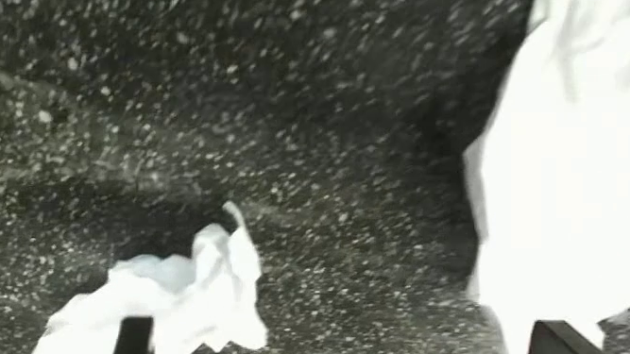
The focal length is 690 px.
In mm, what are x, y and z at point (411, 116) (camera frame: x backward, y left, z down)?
(-255, -33, -21)

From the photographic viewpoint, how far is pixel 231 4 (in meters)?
0.22

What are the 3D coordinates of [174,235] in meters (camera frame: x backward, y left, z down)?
(-0.287, 0.059, 0.025)

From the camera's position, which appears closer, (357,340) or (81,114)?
(81,114)

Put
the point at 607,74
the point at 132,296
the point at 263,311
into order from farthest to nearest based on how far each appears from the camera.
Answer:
the point at 263,311, the point at 132,296, the point at 607,74

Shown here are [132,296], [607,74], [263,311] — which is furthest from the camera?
[263,311]

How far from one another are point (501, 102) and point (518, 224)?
0.05 m

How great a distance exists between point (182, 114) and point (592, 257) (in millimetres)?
166

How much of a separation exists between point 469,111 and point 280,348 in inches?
6.25

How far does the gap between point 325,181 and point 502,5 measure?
3.41 inches

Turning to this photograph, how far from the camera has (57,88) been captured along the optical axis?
0.23 meters

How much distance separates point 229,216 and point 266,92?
62 millimetres

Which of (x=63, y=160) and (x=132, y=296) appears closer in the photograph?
(x=63, y=160)

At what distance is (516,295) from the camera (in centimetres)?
29.3

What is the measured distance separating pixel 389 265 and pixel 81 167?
13.8 centimetres

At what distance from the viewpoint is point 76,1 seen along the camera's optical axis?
0.21 metres

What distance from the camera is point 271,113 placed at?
0.25 meters

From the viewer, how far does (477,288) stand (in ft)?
0.96

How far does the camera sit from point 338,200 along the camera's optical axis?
0.28 m

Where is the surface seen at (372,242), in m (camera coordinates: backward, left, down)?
(-0.297, -0.024, 0.028)

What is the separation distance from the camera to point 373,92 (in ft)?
0.81

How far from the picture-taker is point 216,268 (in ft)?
0.91
